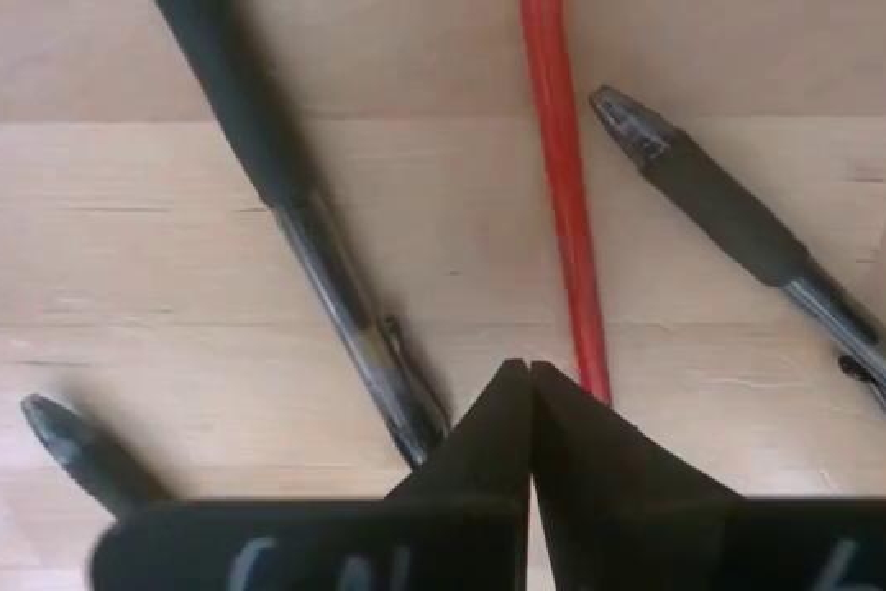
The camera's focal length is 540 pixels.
The dark rubber grip sleeve at (683, 173) appears at a camera distance of 10 cm.
You point straight at the dark rubber grip sleeve at (683, 173) after moving 3 cm to the right and 4 cm up.
The red pencil sits 2 cm from the gripper's fingertips.
